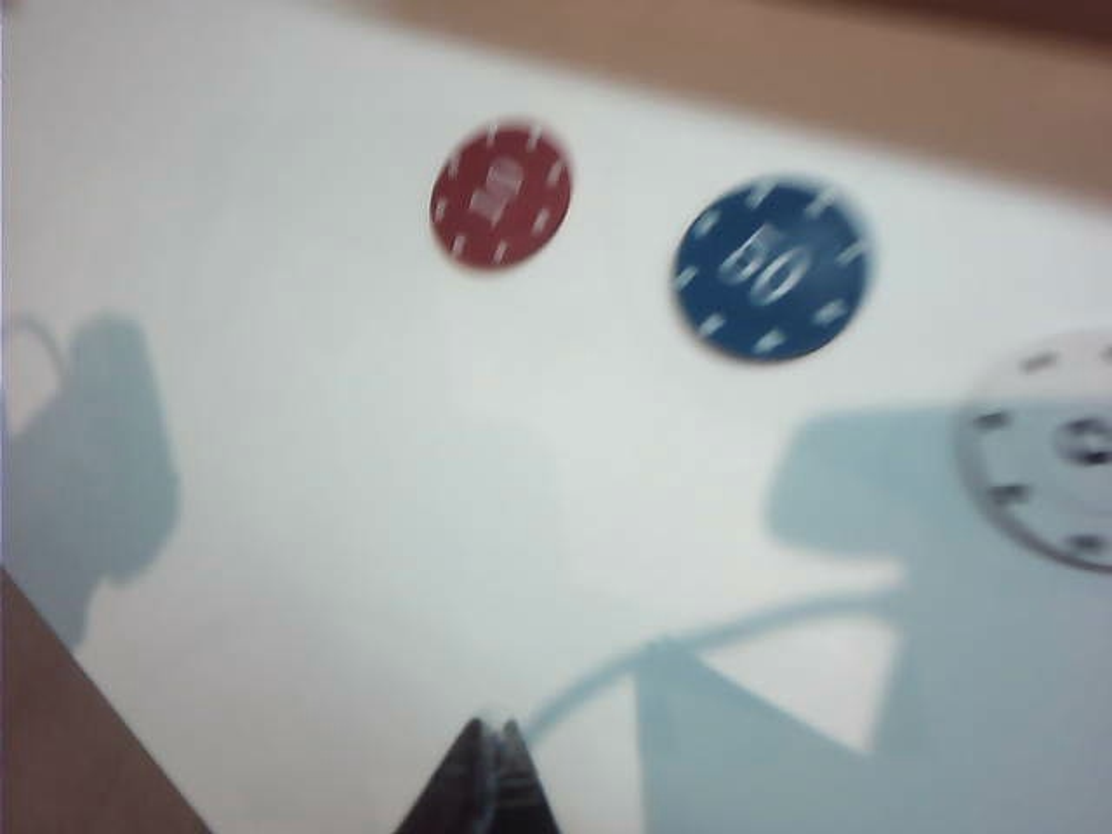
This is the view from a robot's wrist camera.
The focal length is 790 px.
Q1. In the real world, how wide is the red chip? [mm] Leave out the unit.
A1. 37

